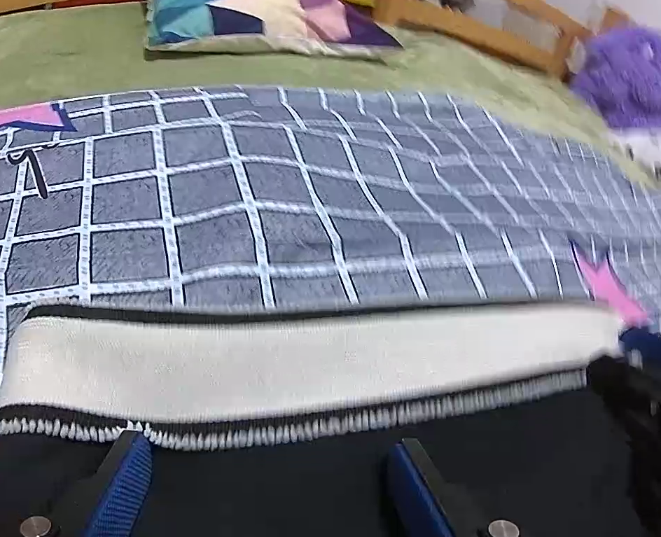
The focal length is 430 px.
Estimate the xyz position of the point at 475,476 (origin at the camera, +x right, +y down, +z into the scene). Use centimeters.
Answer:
(4.4, 5.8, 10.9)

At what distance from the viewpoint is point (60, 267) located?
0.168 m

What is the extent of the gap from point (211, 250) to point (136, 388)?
0.368 ft

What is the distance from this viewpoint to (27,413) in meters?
0.077

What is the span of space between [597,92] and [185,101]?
1249mm

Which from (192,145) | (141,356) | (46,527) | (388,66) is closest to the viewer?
(46,527)

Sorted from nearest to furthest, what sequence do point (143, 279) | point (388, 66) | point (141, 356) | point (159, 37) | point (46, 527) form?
point (46, 527) → point (141, 356) → point (143, 279) → point (159, 37) → point (388, 66)

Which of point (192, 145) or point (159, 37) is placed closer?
point (192, 145)

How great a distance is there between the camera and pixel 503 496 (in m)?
0.108

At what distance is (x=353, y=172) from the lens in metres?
0.278

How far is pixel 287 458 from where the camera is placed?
9.8 cm

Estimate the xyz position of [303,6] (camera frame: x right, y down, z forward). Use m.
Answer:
(-0.024, -0.380, 0.537)

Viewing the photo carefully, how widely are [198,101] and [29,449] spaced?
1.064 ft

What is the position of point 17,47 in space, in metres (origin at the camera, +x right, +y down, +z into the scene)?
(-0.428, -0.348, 0.443)

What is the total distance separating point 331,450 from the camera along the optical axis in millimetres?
102

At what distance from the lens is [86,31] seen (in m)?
0.504

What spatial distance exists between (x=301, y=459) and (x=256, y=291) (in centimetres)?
10.3

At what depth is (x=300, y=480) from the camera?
0.094 metres

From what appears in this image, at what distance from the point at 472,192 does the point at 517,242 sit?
0.055 m

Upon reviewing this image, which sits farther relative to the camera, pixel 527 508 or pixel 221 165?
pixel 221 165

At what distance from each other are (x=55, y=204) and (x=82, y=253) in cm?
4.3

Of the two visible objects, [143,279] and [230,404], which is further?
[143,279]

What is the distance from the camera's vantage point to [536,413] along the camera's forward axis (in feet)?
0.433
